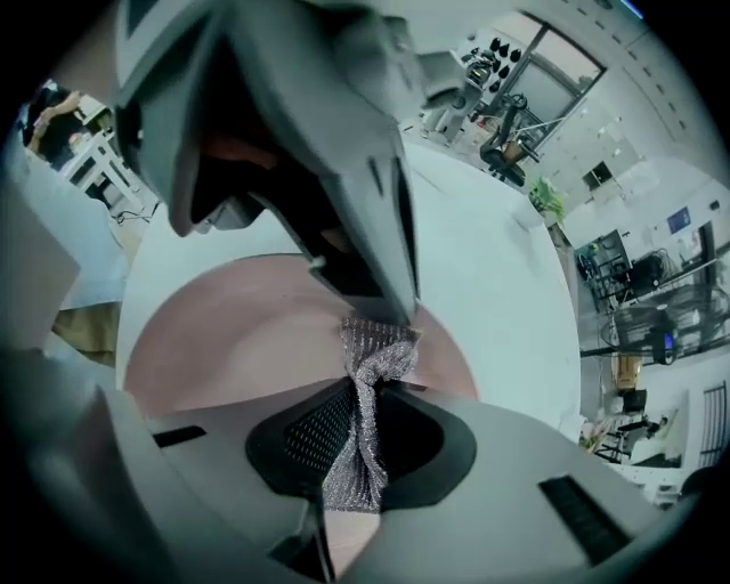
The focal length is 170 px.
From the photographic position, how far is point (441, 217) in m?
0.19

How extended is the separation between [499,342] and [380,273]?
0.565 ft

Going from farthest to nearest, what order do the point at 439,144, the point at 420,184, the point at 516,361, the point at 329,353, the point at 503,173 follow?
the point at 439,144, the point at 503,173, the point at 420,184, the point at 516,361, the point at 329,353

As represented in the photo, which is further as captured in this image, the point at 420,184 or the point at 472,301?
the point at 420,184

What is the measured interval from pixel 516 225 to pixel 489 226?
0.09 metres

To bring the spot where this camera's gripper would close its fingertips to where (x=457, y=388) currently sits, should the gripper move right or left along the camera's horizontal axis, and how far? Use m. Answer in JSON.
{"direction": "right", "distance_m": 0.072}

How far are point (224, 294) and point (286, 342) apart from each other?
0.05m

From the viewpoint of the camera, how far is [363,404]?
0.07 m

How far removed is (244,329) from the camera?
106mm

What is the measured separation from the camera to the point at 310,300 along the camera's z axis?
0.383ft

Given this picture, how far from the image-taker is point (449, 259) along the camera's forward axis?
0.17 meters

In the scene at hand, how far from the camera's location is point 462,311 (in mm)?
155

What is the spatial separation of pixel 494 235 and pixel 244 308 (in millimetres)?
301

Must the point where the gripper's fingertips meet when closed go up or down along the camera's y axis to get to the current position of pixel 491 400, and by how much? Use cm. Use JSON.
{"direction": "down", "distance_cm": 5.6}

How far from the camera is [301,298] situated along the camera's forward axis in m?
0.12

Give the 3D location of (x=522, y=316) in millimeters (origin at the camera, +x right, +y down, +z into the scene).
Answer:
(202, 30, 176)

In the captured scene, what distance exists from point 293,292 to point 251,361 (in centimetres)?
6.0

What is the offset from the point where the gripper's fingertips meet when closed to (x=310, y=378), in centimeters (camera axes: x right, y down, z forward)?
(-3.3, 0.7, 0.5)

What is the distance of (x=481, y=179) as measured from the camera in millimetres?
253

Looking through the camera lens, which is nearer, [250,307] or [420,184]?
[250,307]

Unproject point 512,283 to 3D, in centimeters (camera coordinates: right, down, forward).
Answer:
(19.3, -1.3, 18.7)

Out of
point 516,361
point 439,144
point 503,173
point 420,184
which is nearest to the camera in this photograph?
point 516,361

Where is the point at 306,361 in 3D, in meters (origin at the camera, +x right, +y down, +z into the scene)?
(-0.043, 0.049, 0.114)

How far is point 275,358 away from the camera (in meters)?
0.11

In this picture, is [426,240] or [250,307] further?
[426,240]

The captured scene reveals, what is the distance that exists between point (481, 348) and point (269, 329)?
190 millimetres

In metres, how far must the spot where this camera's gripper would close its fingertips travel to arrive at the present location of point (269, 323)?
0.07
